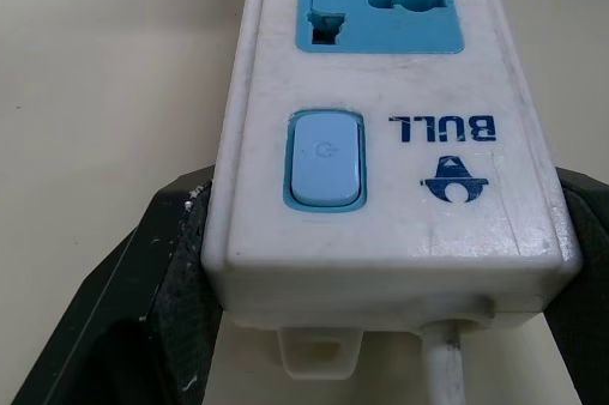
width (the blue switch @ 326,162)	0.4 inches.
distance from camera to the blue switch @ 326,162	3.0 inches.
